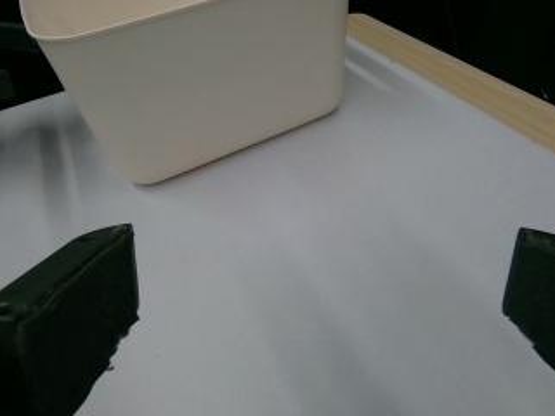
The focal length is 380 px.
- the bin @ (202, 78) distance from the spot at (505, 325): 27.9 cm
- the spot at (483, 82) ↔ the spot at (444, 113) distance: 11.7 cm
- depth gap the bin @ (202, 78) vs the spot at (505, 325): 6.4 cm
- the spot at (202, 203) or the spot at (483, 82) nearer camera: the spot at (202, 203)
- farther from lens, the spot at (358, 203) or the spot at (444, 113): the spot at (444, 113)
- 3D dist the spot at (524, 214) to the spot at (202, 203): 26.6 cm
